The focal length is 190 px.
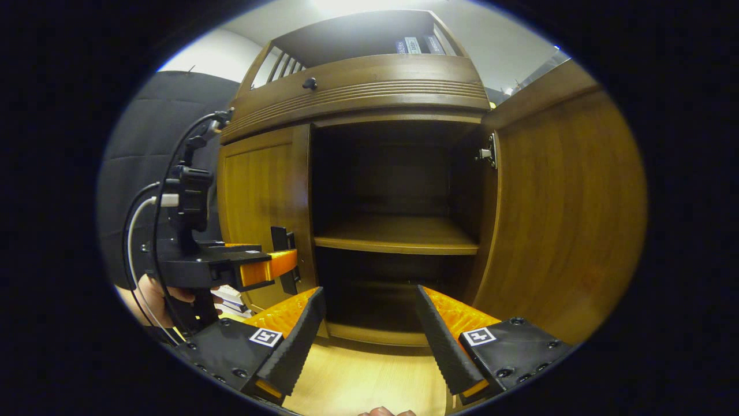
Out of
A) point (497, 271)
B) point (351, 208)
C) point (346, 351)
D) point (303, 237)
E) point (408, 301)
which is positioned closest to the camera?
point (497, 271)

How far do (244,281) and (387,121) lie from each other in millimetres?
312

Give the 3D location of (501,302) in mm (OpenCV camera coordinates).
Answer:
(164, 128, 162)

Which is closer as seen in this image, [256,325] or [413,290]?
[256,325]

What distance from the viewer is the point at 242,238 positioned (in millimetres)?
348

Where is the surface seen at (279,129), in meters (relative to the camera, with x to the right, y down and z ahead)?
(-0.169, -0.173, 0.279)

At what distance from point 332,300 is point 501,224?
53.5cm

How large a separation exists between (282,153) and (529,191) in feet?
1.20

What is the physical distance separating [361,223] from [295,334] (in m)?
0.38

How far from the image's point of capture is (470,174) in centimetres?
32.9

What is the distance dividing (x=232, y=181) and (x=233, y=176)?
0.044 feet

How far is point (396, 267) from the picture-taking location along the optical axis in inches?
27.74

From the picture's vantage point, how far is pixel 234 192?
0.33 metres

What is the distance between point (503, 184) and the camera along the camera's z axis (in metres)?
0.19

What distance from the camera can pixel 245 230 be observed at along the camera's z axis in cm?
34.1

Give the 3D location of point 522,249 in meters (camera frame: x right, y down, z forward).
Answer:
(0.163, 0.045, 0.145)

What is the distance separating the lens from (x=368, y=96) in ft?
0.77

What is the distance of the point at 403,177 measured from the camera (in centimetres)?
62.8

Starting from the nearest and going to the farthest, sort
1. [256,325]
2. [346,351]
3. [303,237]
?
[256,325] → [303,237] → [346,351]

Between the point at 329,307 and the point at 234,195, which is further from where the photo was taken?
the point at 329,307

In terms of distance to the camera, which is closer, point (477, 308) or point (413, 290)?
point (477, 308)

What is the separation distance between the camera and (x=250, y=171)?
310 mm

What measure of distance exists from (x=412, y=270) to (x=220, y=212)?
69.9 cm
